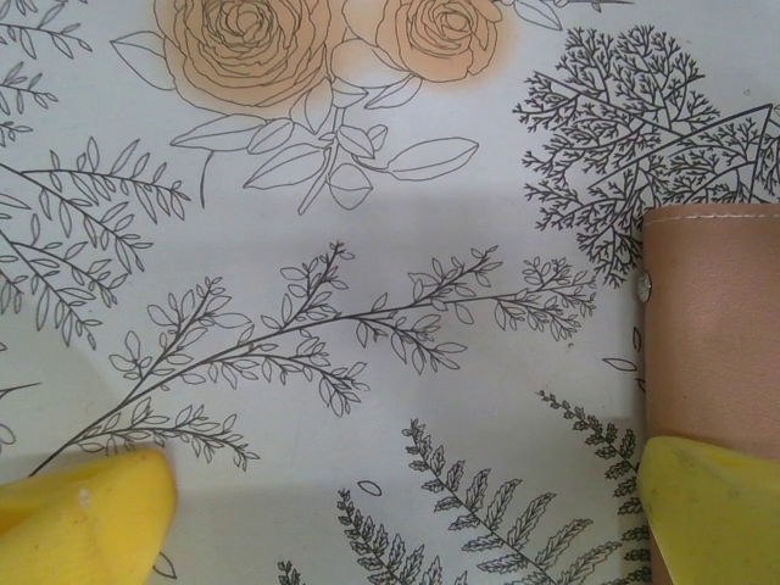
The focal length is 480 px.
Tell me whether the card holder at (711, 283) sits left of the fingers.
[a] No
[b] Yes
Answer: a
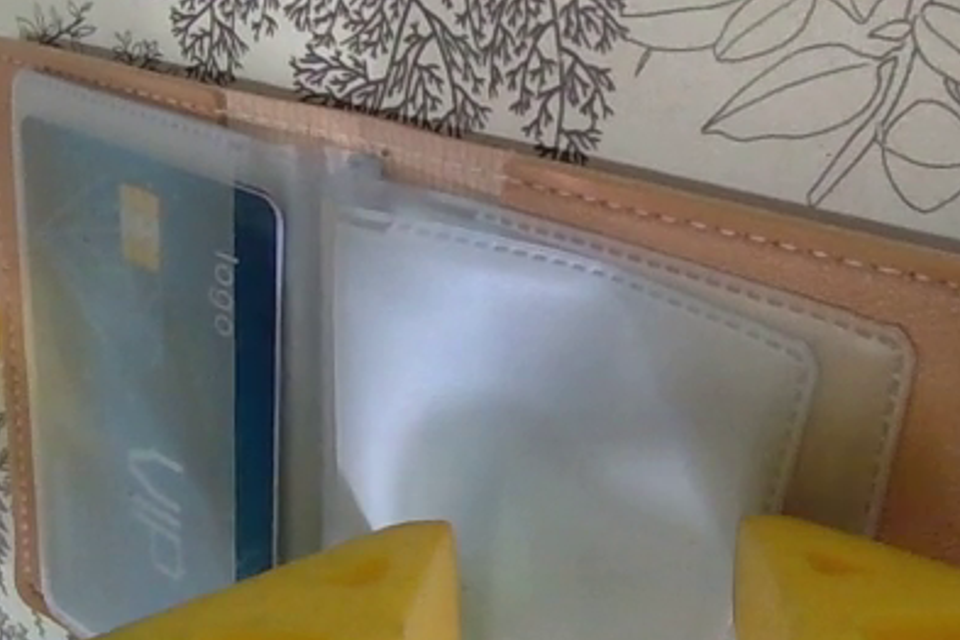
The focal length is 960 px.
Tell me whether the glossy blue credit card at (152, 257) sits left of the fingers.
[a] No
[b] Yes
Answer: b
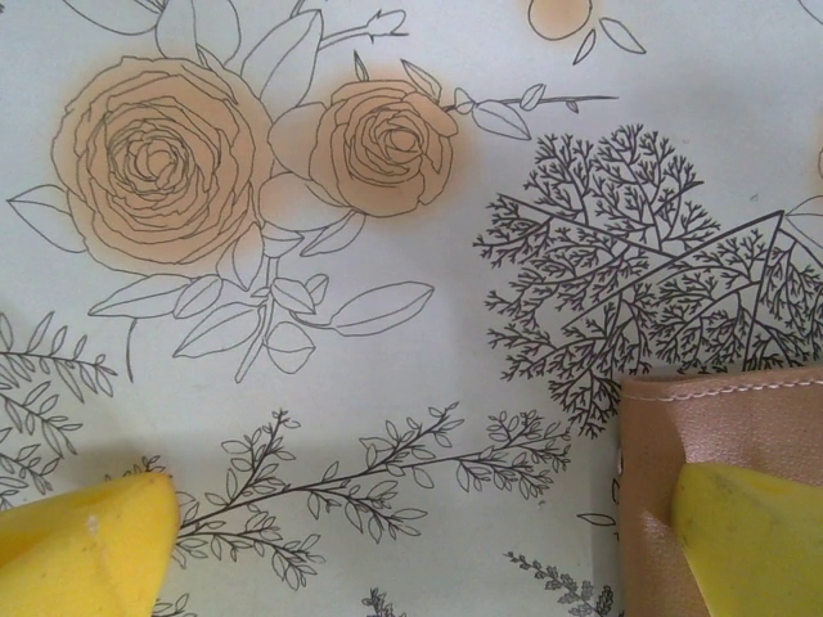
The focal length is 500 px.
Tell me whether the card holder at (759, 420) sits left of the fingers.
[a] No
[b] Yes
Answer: a
